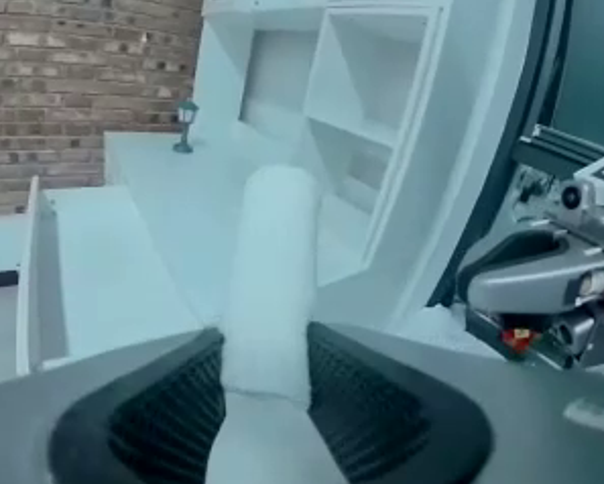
nearer the camera? point x=515, y=348 or the drawer near x=84, y=275
Answer: drawer near x=84, y=275
nearer the camera? point x=228, y=64 or point x=253, y=21
Answer: point x=253, y=21
nearer the camera? point x=31, y=121 or point x=501, y=41
Answer: point x=501, y=41
